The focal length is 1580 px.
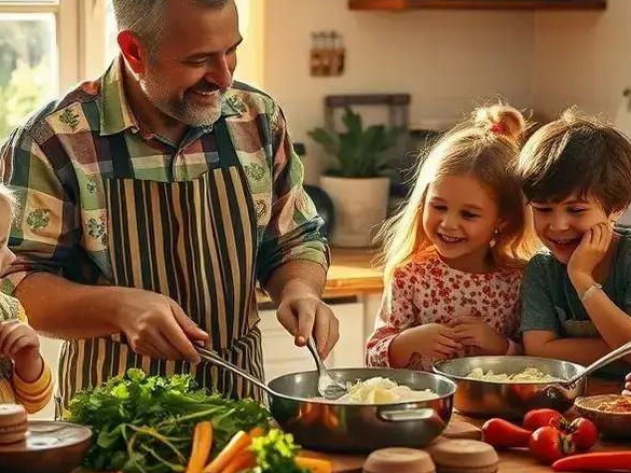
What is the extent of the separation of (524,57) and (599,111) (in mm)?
389

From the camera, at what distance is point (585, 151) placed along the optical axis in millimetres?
2683

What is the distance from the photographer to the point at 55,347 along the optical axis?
4060 millimetres

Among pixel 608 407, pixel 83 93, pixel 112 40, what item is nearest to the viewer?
pixel 608 407

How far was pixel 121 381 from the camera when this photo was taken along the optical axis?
226 centimetres

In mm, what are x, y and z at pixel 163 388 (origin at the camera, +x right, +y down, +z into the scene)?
(-214, 214, 2230)

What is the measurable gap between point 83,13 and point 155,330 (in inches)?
93.0

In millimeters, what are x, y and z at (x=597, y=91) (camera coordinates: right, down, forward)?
(890, -460, 4996)

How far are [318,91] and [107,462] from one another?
9.38ft

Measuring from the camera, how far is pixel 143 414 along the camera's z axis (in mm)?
2191

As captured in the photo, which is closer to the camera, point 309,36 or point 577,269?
point 577,269

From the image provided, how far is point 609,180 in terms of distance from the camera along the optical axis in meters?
2.68

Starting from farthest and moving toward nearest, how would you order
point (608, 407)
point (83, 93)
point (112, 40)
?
point (112, 40)
point (83, 93)
point (608, 407)

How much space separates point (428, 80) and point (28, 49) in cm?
131

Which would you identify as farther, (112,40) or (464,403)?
(112,40)

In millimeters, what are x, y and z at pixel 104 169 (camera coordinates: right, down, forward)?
(-363, -115, 2719)

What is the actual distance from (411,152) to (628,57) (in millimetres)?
727

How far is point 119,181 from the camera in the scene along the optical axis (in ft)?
8.95

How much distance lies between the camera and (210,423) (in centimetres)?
217

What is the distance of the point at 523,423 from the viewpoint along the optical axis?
234 cm

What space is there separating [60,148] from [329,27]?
7.57 feet

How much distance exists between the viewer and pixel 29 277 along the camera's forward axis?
2643 mm

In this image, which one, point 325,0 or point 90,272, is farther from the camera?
point 325,0
